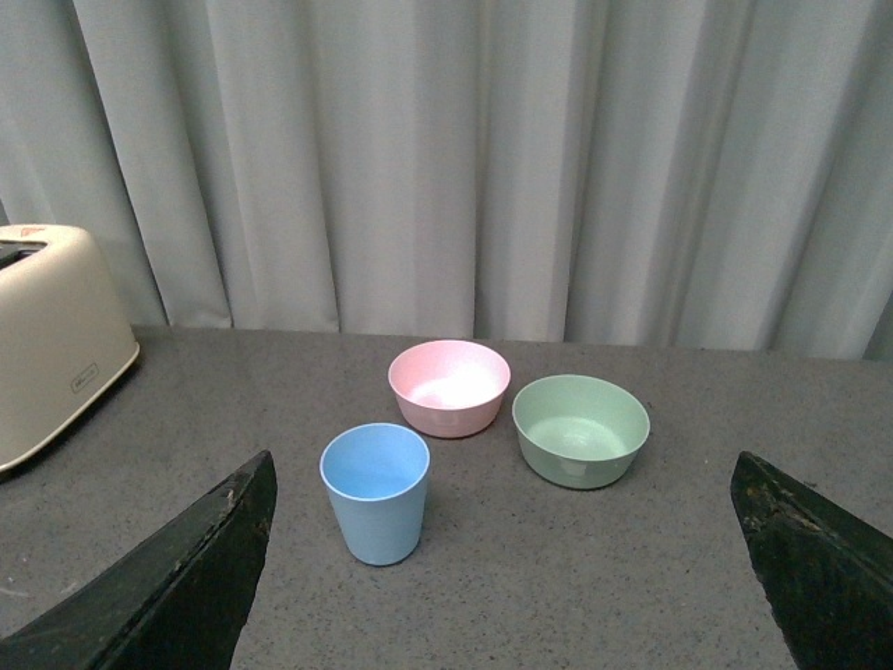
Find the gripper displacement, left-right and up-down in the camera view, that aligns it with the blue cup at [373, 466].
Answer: 6.8 centimetres to the left / 23.8 centimetres down
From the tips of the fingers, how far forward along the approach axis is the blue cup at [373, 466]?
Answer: 25.7 centimetres
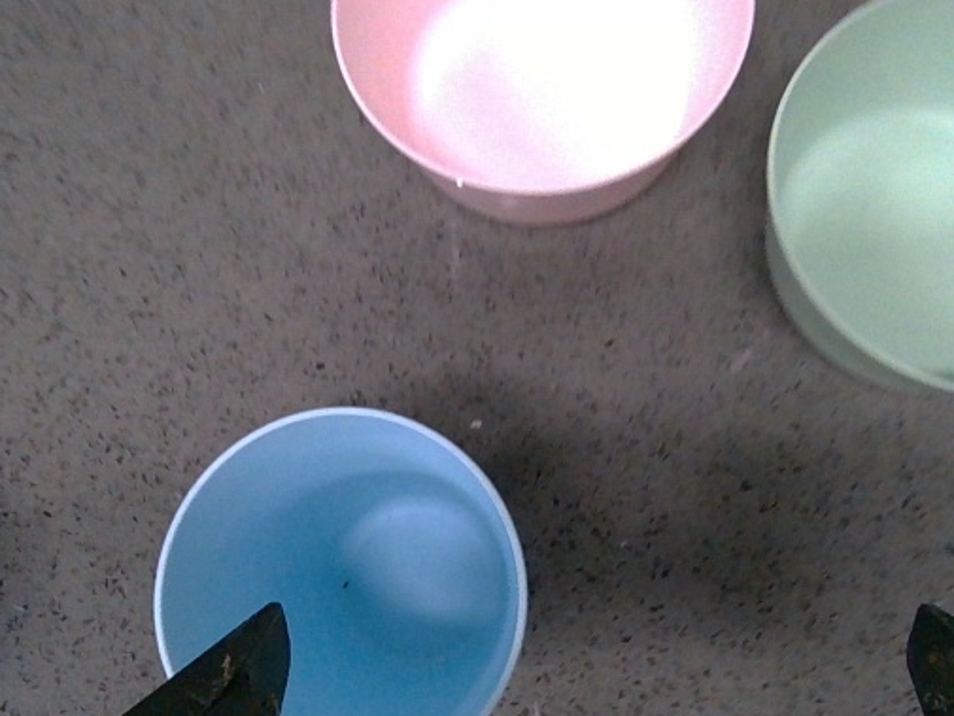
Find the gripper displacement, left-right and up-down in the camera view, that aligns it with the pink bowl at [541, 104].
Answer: 0.2 centimetres to the left / 4.5 centimetres up
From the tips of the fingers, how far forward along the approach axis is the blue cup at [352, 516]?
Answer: 11.0 centimetres
